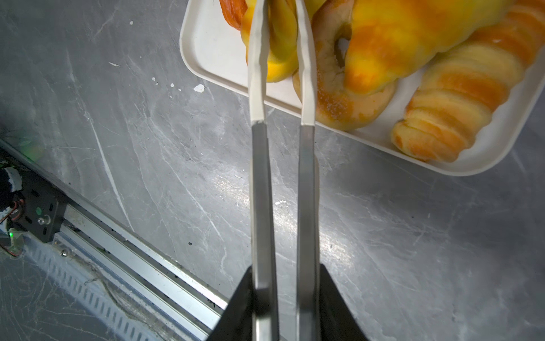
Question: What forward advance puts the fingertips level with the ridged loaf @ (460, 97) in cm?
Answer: ~7.1cm

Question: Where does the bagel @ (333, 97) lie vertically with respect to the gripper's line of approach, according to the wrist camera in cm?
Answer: up: 6.5cm

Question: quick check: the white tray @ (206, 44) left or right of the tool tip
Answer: left

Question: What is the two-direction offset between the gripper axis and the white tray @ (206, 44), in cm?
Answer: left: 8.1cm and up: 10.4cm

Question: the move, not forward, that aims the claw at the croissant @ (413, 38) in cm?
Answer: right: 6.9cm and up: 9.8cm

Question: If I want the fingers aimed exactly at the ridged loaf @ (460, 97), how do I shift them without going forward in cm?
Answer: right: 12.0cm and up: 6.8cm

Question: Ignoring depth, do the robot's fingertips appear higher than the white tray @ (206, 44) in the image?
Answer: no

